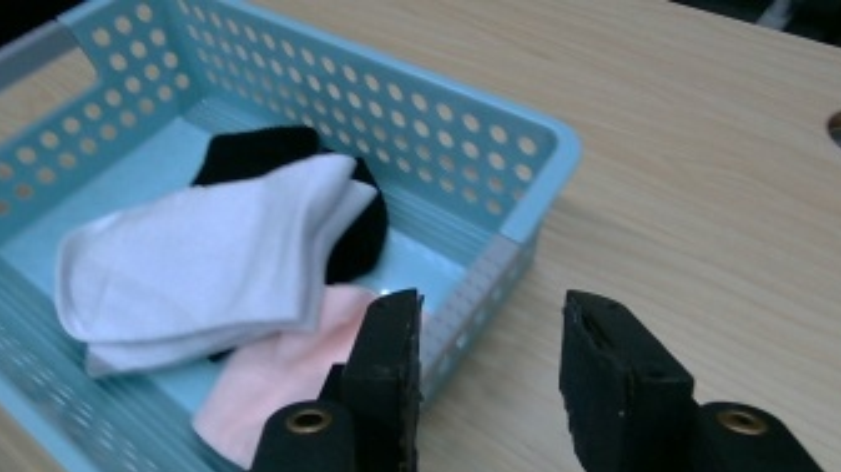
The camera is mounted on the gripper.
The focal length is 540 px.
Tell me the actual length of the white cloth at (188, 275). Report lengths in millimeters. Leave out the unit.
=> 137
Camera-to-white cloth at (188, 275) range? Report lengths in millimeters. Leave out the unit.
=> 264
